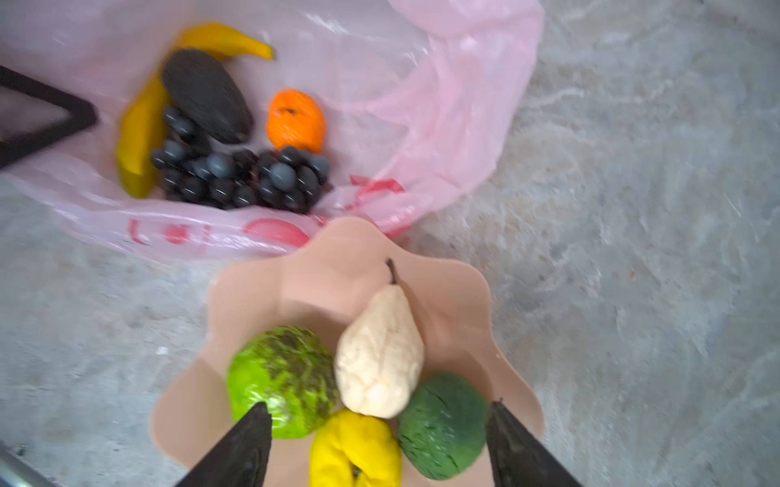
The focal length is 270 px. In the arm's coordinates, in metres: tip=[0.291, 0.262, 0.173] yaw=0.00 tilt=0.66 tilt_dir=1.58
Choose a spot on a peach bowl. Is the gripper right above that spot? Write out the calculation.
Peach bowl: pixel (313, 288)
Going straight down, the gripper lands at: (374, 368)
Error right in the picture ≈ -0.051 m
Error up in the picture ≈ 0.054 m
Picture right, in the arm's axes = (cos(yaw), sin(yaw)) = (cos(0.00), sin(0.00)) = (1.000, 0.000)
Picture up, in the arm's axes = (-sin(yaw), cos(yaw)) = (0.000, 1.000)
Move = error right × picture right + error up × picture up = -0.051 × (1.000, 0.000) + 0.054 × (0.000, 1.000) = (-0.051, 0.054) m
Goal = tip + move = (0.291, 0.262) + (-0.051, 0.054) = (0.240, 0.316) m
Distance to move = √((-0.051)² + 0.054²) = 0.074 m
Lined up (within 0.02 m)? 0.074 ≥ 0.02, so no
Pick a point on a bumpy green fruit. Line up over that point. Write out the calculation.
Bumpy green fruit: pixel (280, 372)
Going straight down, the gripper lands at: (374, 368)
Error right in the picture ≈ -0.060 m
Error up in the picture ≈ 0.000 m
Picture right, in the arm's axes = (cos(yaw), sin(yaw)) = (cos(0.00), sin(0.00)) = (1.000, 0.000)
Picture up, in the arm's axes = (-sin(yaw), cos(yaw)) = (0.000, 1.000)
Move = error right × picture right + error up × picture up = -0.060 × (1.000, 0.000) + 0.000 × (0.000, 1.000) = (-0.060, 0.000) m
Goal = tip + move = (0.291, 0.262) + (-0.060, 0.000) = (0.231, 0.262) m
Distance to move = √((-0.060)² + 0.000²) = 0.060 m
Lined up before the move (within 0.02 m)? 0.060 ≥ 0.02, so no
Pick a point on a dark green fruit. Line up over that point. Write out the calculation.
Dark green fruit: pixel (204, 92)
Going straight down, the gripper lands at: (374, 368)
Error right in the picture ≈ -0.146 m
Error up in the picture ≈ 0.213 m
Picture right, in the arm's axes = (cos(yaw), sin(yaw)) = (cos(0.00), sin(0.00)) = (1.000, 0.000)
Picture up, in the arm's axes = (-sin(yaw), cos(yaw)) = (0.000, 1.000)
Move = error right × picture right + error up × picture up = -0.146 × (1.000, 0.000) + 0.213 × (0.000, 1.000) = (-0.146, 0.213) m
Goal = tip + move = (0.291, 0.262) + (-0.146, 0.213) = (0.145, 0.475) m
Distance to move = √((-0.146)² + 0.213²) = 0.258 m
Lined up before the move (within 0.02 m)? 0.258 ≥ 0.02, so no
